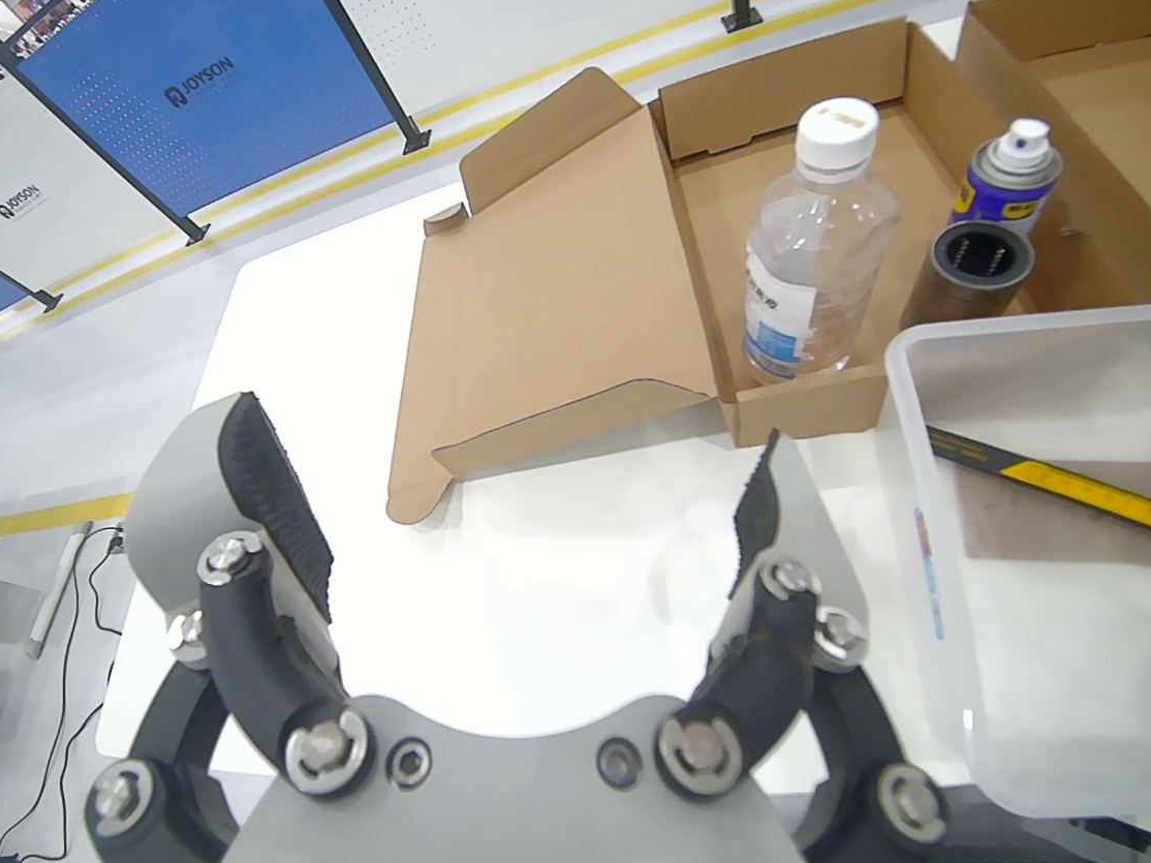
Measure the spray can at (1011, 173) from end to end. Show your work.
Physical size ≈ 5.4 cm
Opposite edges: (994, 222), (1032, 119)
Apparent size = sqrt((1032 - 994)^2 + (222 - 119)^2) = 110 px
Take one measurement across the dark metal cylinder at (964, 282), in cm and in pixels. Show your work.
Physical size ≈ 4.8 cm
Opposite edges: (924, 264), (1009, 303)
Apparent size = sqrt((1009 - 924)^2 + (303 - 264)^2) = 94 px
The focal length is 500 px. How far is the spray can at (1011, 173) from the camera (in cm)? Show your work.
Depth = focal length * physical size / apparent size = 500 * 5.4 / 110 = 24.5 cm
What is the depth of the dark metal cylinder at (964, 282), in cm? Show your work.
Depth = focal length * physical size / apparent size = 500 * 4.8 / 94 = 25.5 cm
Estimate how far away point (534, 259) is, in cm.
43.8
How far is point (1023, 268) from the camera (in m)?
0.247
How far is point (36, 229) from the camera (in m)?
2.625
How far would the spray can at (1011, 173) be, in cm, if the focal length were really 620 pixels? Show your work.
Depth = focal length * physical size / apparent size = 620 * 5.4 / 110 = 30.4 cm
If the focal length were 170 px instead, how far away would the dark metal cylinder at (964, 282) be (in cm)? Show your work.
Depth = focal length * physical size / apparent size = 170 * 4.8 / 94 = 8.7 cm
